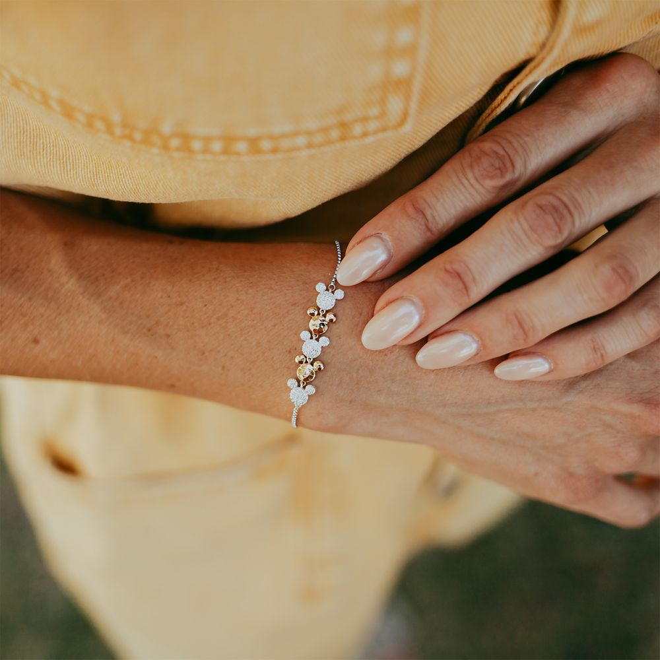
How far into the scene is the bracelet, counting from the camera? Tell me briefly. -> About 25.4 centimeters from the camera.
